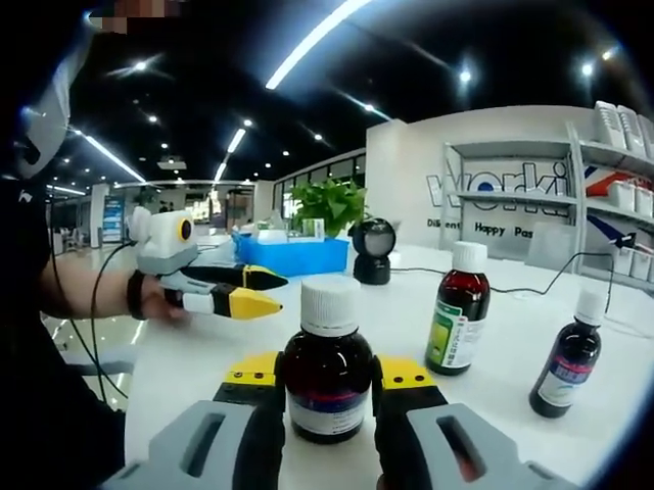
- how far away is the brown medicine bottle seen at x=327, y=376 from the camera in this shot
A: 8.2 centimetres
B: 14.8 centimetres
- A
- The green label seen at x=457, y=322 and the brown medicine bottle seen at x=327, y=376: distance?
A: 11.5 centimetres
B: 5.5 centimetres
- A
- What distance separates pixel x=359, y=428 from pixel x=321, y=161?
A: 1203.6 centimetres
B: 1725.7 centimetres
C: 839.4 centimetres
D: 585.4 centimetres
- D
